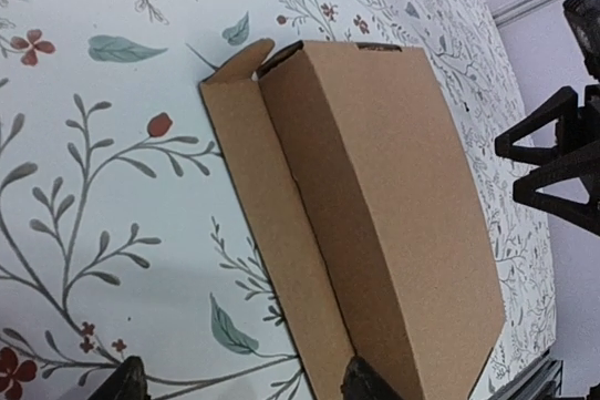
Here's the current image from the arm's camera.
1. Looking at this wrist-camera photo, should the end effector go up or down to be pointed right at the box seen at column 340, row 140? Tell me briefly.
Looks like up.
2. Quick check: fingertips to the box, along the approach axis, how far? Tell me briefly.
7.2 centimetres in the pointing direction.
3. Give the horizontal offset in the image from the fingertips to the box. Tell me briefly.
Looks like 3.5 centimetres right.
